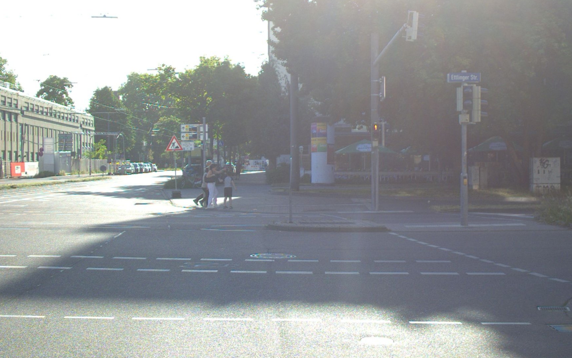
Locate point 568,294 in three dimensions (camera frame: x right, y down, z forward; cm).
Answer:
(354, 143, 1417)

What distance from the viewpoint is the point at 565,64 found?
42.5 m

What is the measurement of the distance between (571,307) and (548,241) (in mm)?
8961

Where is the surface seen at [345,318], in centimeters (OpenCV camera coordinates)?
(62, 144, 1180)

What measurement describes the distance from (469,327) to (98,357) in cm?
396

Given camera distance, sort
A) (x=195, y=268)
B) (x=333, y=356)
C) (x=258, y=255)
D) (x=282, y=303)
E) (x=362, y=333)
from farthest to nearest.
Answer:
(x=258, y=255) → (x=195, y=268) → (x=282, y=303) → (x=362, y=333) → (x=333, y=356)

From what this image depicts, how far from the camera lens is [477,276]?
16.1 meters

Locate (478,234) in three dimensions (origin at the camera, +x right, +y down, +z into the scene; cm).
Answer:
(401, 114, 2361)

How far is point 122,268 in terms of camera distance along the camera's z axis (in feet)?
54.2

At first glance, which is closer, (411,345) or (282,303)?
(411,345)

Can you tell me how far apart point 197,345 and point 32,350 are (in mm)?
1411

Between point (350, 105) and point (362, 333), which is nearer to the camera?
point (362, 333)

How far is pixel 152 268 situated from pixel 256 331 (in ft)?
20.0

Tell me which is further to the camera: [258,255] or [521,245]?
[521,245]

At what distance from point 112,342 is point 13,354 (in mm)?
925

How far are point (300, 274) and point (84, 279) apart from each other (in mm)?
3136

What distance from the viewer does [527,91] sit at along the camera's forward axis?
147 feet

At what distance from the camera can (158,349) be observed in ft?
31.3

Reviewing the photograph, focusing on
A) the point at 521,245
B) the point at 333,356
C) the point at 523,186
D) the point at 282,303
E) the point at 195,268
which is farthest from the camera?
the point at 523,186

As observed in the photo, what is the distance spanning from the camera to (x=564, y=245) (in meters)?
21.0

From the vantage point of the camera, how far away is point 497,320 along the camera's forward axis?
11866 mm

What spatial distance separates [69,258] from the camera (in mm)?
17848

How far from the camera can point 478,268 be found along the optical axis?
17195 millimetres
